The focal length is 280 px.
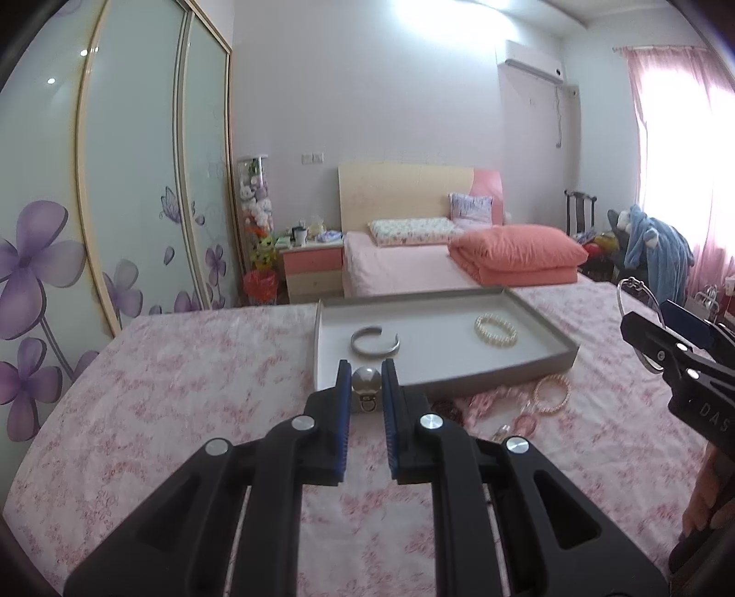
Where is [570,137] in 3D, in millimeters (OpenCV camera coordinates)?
(2287, -1817, 2148)

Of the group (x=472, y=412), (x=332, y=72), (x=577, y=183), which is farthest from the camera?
(x=577, y=183)

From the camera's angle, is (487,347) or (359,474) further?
(487,347)

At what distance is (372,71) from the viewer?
1.76m

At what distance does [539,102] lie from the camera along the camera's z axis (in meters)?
1.97

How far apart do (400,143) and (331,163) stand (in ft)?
1.94

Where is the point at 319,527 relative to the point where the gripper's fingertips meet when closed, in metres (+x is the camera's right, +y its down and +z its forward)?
(-0.034, 0.133, 0.025)

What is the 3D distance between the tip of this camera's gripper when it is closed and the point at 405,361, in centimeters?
22.1

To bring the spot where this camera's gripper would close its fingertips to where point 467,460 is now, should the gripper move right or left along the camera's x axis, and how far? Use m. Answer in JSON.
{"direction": "right", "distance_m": 0.026}

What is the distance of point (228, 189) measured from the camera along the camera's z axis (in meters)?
1.92

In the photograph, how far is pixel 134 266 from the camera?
2.782 feet

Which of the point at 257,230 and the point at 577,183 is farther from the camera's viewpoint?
the point at 577,183

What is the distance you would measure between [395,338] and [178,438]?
302 millimetres

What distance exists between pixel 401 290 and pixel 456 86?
2.04m

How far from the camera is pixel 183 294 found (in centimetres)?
127.0

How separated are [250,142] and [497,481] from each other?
8.047 feet

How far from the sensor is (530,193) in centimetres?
238.2

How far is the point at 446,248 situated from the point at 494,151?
126.3 centimetres

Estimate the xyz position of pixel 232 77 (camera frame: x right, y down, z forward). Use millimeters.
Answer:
(-1106, -1843, 1591)

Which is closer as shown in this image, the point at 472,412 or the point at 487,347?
the point at 472,412

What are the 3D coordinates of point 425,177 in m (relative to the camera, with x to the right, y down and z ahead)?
(0.488, -1.020, 2.154)

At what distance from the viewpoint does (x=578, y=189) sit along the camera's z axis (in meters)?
2.34

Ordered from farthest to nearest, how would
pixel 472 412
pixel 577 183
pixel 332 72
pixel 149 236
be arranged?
pixel 577 183
pixel 332 72
pixel 149 236
pixel 472 412

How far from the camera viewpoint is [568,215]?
80.54 inches

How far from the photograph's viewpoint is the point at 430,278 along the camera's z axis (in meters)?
1.40

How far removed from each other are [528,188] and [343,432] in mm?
3055

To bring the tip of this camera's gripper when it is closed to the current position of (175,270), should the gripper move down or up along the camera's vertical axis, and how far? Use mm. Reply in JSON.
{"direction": "up", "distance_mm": 184}
